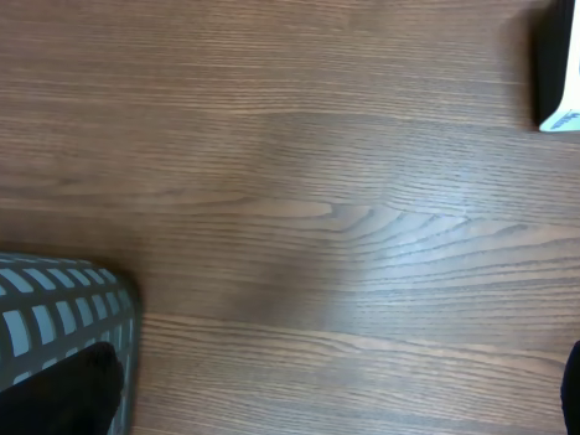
Relative to the gripper, how far over to the left or right is the grey basket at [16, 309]?
(a) 15.4 centimetres left (b) 15.4 centimetres right
a
Depth estimate for the grey basket, please.
(a) 20.5 centimetres (b) 34.4 centimetres (c) 96.6 centimetres (d) 57.7 centimetres
a
